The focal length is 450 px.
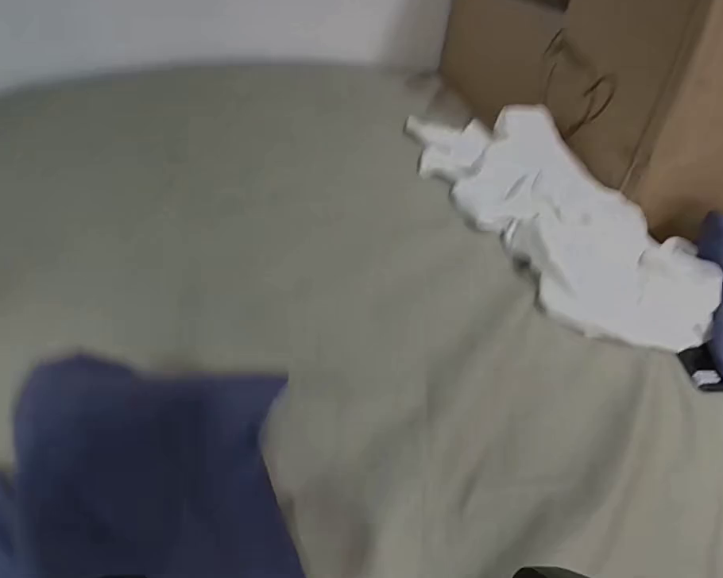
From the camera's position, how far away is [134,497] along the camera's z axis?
0.156 meters

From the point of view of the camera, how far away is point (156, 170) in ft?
1.273

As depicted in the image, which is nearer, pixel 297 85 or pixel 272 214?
pixel 272 214

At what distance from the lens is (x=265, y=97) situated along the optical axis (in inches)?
22.61

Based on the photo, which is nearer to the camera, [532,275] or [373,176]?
[532,275]

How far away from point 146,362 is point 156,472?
7.3 cm

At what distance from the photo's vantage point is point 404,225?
0.355m

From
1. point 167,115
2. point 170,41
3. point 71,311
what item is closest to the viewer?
point 71,311

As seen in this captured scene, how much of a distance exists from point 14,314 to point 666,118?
50.2 centimetres

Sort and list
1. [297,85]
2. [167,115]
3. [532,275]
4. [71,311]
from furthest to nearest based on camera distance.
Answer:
[297,85]
[167,115]
[532,275]
[71,311]

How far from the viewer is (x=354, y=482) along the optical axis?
18.6 centimetres

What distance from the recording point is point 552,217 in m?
0.335

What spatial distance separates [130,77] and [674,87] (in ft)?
2.486

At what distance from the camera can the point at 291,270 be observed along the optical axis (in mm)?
295

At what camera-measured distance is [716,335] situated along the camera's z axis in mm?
281

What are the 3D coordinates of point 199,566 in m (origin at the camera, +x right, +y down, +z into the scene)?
(-0.061, 0.102, 0.140)

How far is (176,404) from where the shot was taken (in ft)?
0.628

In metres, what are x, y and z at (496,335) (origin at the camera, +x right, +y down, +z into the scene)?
(0.084, 0.027, 0.272)

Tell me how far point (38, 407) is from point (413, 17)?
864 millimetres

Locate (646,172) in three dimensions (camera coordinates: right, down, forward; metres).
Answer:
(0.245, -0.110, 0.340)

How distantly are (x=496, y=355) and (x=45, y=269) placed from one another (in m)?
0.309

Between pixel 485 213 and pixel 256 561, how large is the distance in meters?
0.316

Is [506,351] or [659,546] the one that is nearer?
[659,546]
